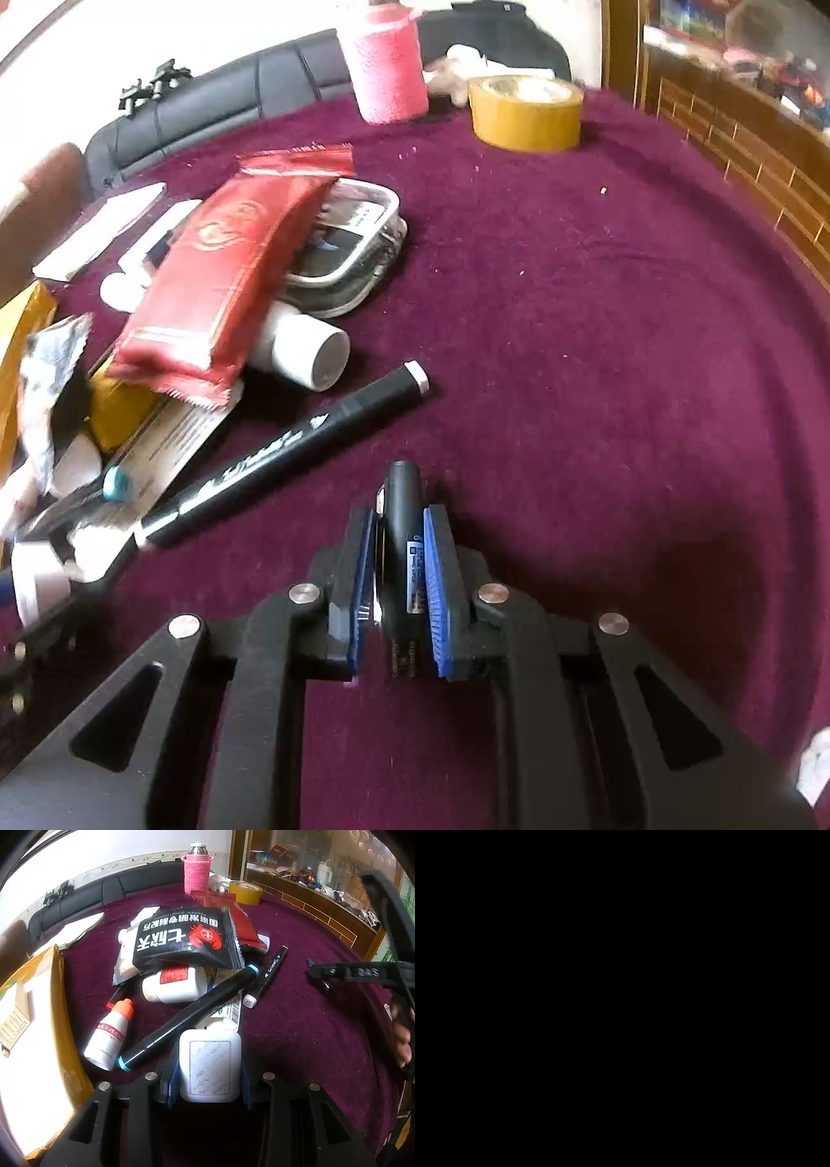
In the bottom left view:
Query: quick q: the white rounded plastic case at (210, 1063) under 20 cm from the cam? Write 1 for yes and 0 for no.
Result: 1
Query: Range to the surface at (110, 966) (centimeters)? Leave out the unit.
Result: 19.3
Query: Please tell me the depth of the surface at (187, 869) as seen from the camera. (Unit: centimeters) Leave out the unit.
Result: 33.7
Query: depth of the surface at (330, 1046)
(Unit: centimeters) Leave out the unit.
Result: 13.3
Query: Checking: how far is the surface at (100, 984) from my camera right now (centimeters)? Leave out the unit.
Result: 17.3
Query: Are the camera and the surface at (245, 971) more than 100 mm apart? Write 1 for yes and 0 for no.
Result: 1
